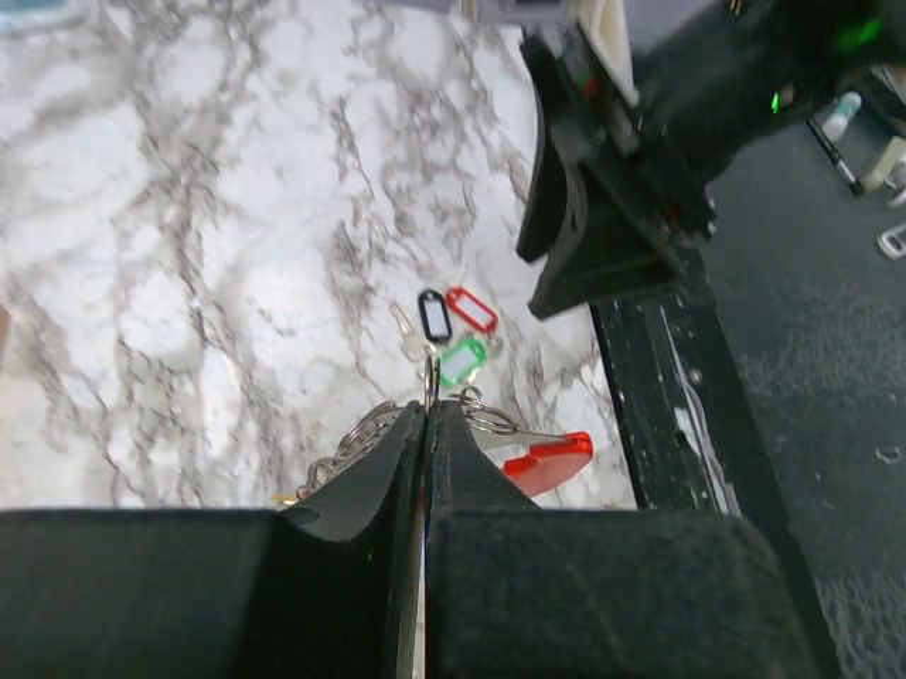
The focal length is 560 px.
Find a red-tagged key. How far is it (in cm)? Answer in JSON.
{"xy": [463, 303], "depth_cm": 44.1}
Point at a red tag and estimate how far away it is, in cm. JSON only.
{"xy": [548, 466], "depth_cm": 17.3}
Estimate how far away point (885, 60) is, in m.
0.161
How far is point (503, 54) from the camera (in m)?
0.599
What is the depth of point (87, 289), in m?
0.370
